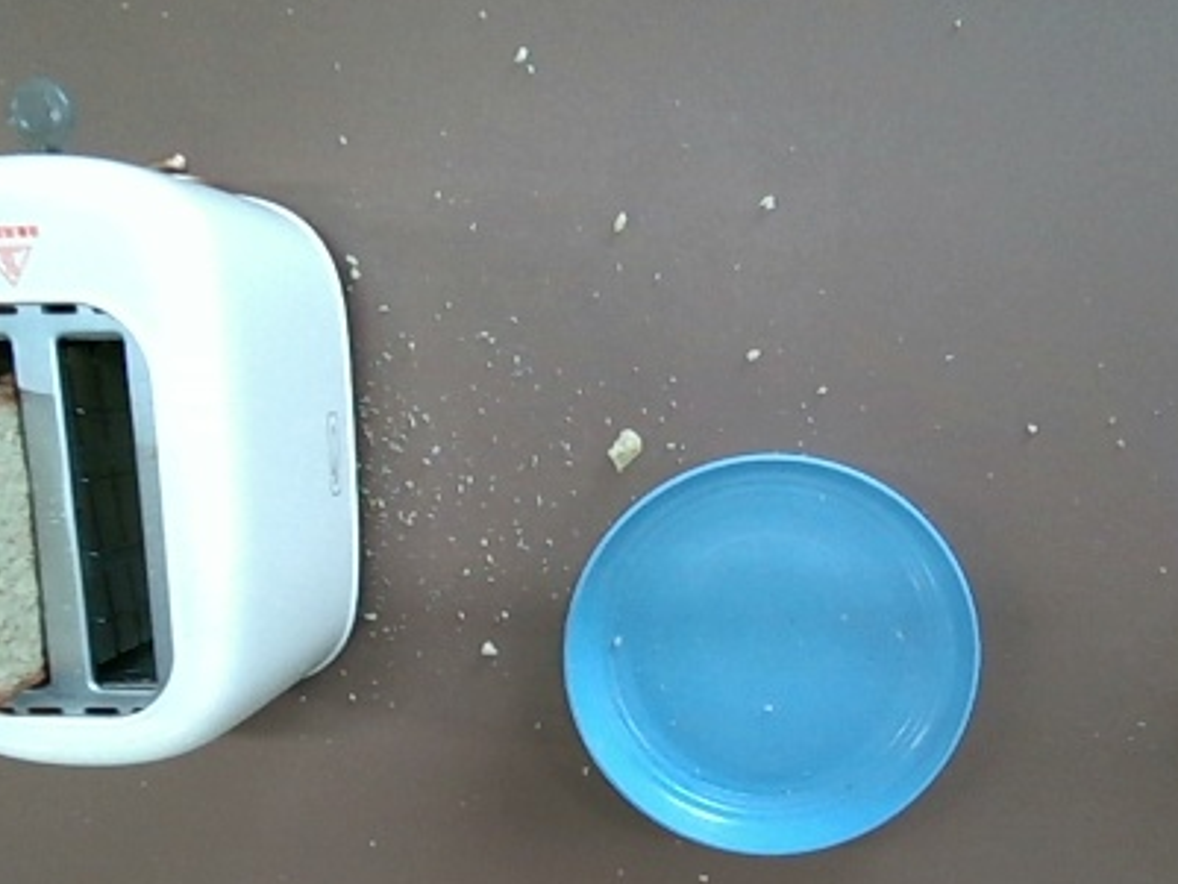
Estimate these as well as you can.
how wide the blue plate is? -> 19.9 centimeters wide.
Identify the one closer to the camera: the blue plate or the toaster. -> That would be the toaster.
